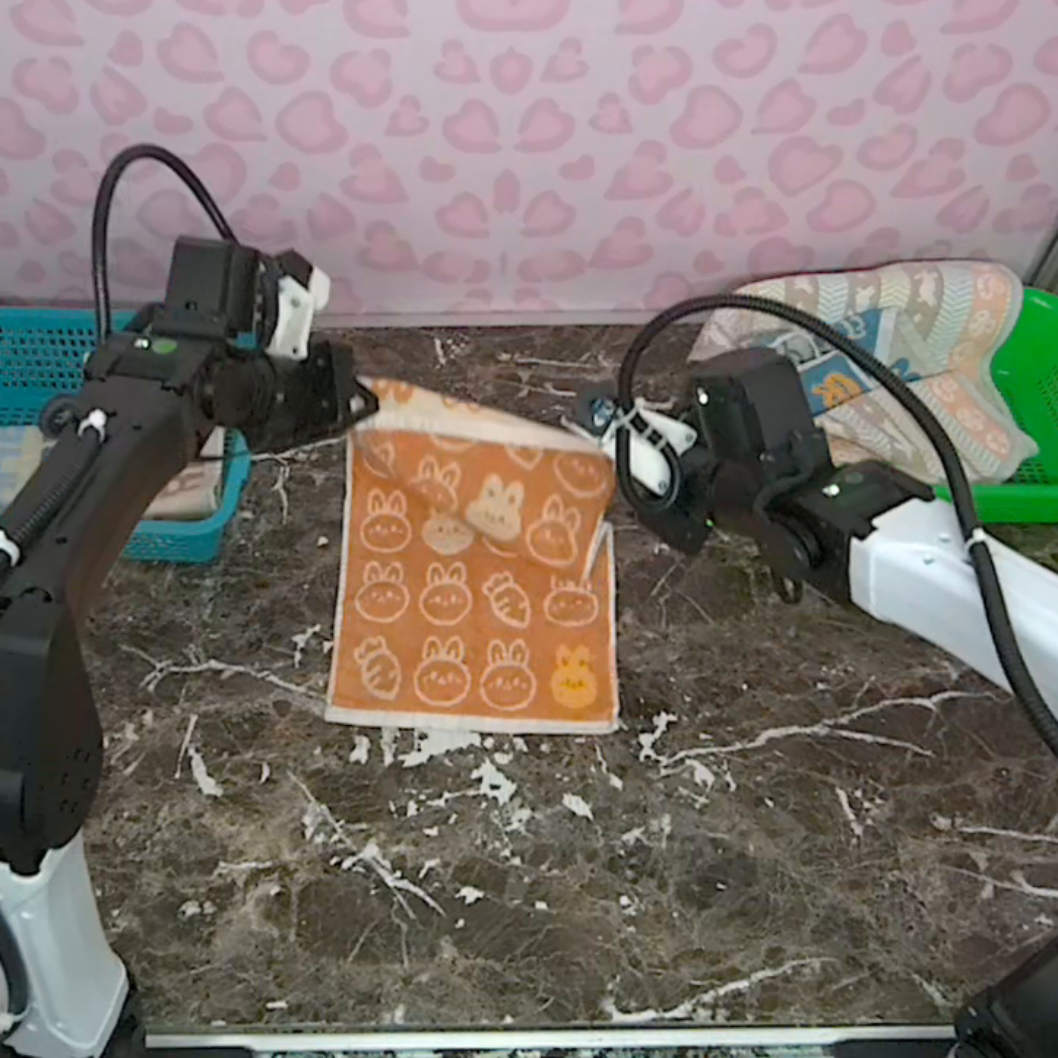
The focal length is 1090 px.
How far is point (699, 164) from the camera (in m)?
1.12
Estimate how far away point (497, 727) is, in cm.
92.3
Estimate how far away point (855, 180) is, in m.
1.13
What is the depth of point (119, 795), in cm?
89.3
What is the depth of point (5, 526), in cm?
54.3
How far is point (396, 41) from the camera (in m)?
1.01
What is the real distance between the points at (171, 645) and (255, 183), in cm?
47.2
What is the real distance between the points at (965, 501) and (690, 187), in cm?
61.7
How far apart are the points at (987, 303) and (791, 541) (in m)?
0.63
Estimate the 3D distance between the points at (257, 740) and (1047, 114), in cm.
95.2
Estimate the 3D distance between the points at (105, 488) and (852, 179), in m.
0.86
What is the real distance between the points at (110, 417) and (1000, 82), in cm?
89.3
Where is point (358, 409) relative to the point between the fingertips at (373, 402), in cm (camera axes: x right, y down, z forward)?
-1.0, 0.6, -2.0
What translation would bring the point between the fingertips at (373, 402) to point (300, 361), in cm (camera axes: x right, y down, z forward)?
-4.8, -3.0, -8.8
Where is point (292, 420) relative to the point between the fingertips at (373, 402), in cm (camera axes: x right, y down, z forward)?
-5.2, 1.4, -10.0
